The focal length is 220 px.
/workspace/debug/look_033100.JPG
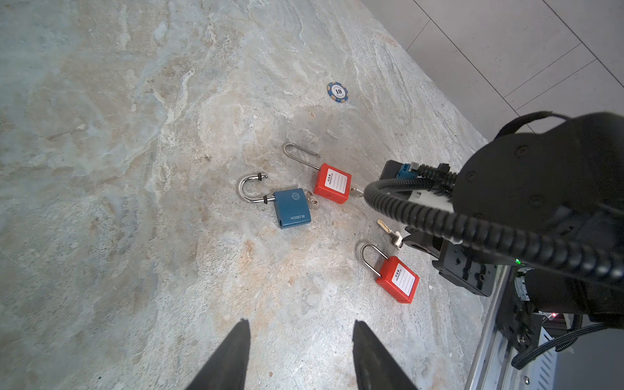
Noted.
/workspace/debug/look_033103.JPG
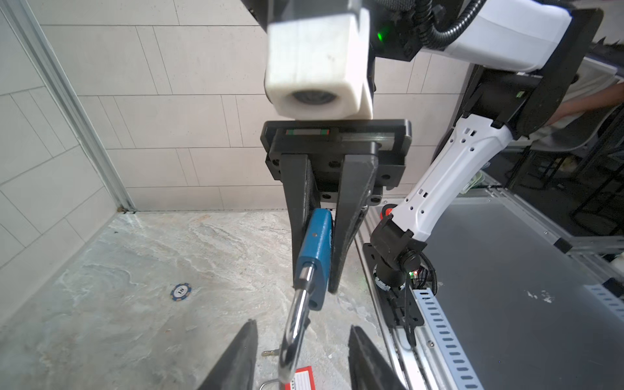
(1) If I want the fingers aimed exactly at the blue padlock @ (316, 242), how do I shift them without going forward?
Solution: right: 0.009 meters, then up: 0.017 meters
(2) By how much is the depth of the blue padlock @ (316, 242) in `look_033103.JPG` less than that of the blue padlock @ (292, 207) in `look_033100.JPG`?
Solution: 0.151 meters
